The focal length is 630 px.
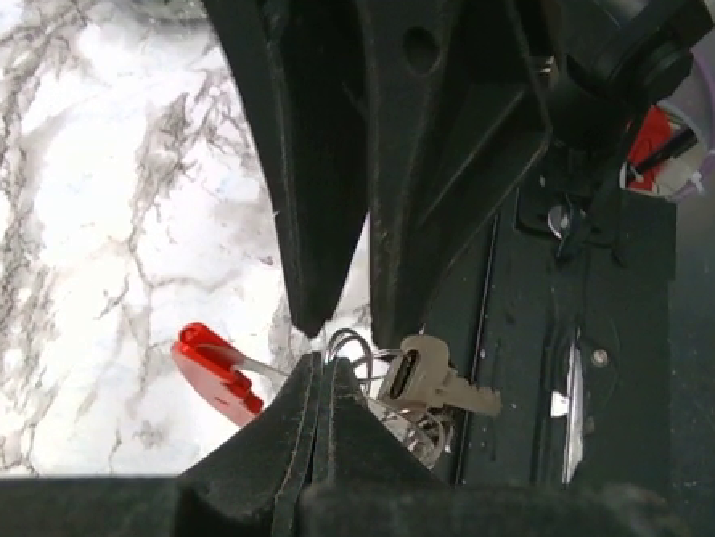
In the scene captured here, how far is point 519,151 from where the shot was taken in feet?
0.580

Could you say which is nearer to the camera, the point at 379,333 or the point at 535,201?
the point at 379,333

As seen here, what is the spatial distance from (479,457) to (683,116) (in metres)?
0.326

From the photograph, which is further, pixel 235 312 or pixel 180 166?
pixel 180 166

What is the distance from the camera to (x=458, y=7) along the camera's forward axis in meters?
0.130

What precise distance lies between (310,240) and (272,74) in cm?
4.4

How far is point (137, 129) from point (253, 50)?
1.078 feet

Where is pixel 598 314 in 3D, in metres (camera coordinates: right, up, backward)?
(0.159, -0.030, -0.415)

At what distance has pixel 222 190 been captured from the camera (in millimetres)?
435

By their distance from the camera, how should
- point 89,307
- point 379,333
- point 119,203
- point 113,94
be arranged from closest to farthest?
point 379,333
point 89,307
point 119,203
point 113,94

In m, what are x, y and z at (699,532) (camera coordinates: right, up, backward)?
(0.198, -0.153, -0.356)

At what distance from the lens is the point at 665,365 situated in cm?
40.1

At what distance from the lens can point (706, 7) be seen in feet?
1.139

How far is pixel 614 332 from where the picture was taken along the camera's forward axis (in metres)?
0.409

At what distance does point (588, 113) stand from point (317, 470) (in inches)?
15.68

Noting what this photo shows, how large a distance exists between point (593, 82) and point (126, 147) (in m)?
0.315

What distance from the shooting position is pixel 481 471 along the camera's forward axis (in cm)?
36.3

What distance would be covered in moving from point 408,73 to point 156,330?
295mm

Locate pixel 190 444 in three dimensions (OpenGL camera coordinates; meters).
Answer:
(-0.095, -0.100, -0.354)

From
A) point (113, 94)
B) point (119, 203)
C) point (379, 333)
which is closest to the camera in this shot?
point (379, 333)

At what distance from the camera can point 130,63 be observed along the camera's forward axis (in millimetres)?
479

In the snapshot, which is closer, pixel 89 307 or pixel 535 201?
pixel 89 307

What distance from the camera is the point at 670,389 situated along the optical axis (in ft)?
1.294
